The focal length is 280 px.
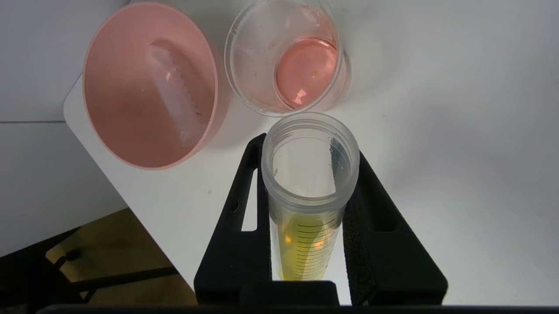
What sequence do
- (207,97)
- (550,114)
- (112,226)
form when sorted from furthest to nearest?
1. (112,226)
2. (207,97)
3. (550,114)

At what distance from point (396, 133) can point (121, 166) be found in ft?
1.120

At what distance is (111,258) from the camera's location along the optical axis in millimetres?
1492

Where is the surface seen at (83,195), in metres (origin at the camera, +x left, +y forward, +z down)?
(0.448, 0.646, 0.093)

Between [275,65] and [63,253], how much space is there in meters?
1.888

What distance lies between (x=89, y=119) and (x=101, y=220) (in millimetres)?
1466

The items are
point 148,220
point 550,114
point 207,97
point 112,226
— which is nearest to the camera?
point 550,114

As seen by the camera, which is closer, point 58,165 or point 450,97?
point 450,97

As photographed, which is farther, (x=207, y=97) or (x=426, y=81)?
(x=207, y=97)

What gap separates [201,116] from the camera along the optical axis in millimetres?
310

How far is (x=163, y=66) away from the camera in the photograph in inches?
11.89

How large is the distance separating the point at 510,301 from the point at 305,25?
32.0 centimetres

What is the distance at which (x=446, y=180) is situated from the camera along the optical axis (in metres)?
0.259

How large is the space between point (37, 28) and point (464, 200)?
1.481ft

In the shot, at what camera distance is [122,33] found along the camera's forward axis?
0.888 feet

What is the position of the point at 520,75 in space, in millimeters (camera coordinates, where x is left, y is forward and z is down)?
(-202, 232, -66)

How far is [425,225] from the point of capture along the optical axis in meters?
0.269

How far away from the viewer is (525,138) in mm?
236

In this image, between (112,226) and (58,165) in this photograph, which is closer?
(58,165)

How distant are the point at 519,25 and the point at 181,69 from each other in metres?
0.311

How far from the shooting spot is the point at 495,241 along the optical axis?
0.251 meters

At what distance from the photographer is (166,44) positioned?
0.294 m

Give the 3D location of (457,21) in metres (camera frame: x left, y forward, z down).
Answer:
(-0.156, 0.241, -0.115)
